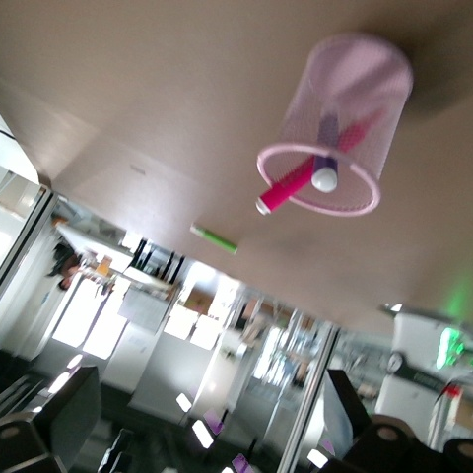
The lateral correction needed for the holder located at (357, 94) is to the right.
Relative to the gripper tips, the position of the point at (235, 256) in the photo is higher.
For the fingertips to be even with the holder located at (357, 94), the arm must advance 109 mm.
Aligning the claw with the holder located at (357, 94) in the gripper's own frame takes 90 mm to the right and 145 mm up.
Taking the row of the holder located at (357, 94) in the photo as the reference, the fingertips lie below it.
